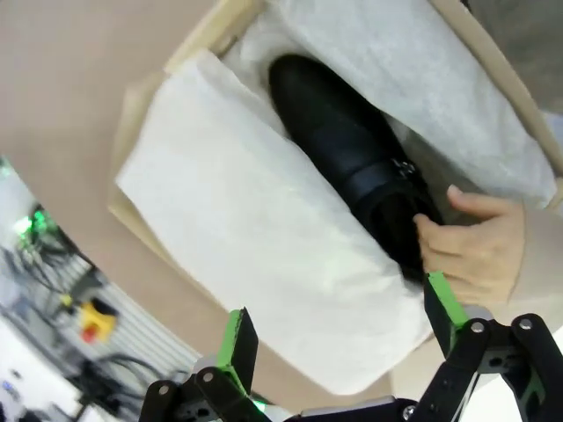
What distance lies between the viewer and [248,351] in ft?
0.438

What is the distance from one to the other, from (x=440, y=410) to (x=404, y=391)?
40.0 cm

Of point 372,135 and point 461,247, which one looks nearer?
point 461,247

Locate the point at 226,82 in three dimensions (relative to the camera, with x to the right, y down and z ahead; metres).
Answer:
(-0.044, -0.105, 0.234)

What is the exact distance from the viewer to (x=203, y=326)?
0.484 meters

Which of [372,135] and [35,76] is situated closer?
[372,135]

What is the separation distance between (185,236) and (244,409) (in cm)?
22.1

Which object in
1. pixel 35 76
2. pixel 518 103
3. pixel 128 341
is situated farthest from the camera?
pixel 128 341

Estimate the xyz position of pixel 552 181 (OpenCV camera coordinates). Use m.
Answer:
(0.267, -0.034, 0.233)

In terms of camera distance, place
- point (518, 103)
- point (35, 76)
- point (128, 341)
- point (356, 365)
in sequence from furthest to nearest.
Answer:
point (128, 341) → point (35, 76) → point (356, 365) → point (518, 103)

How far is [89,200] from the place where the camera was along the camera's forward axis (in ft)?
1.385

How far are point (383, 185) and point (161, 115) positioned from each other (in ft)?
0.648

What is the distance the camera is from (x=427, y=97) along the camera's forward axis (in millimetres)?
232

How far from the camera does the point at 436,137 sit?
25.1 centimetres

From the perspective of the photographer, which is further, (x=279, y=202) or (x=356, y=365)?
(x=356, y=365)

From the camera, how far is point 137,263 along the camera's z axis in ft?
1.485

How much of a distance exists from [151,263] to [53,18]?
413mm

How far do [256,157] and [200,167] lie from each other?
58 mm

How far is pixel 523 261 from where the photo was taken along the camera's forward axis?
0.697 feet

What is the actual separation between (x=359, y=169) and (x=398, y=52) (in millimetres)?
104

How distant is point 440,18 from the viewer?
208 mm

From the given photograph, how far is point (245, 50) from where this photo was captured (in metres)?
0.294

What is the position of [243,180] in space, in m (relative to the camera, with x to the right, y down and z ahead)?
(-0.033, -0.029, 0.261)
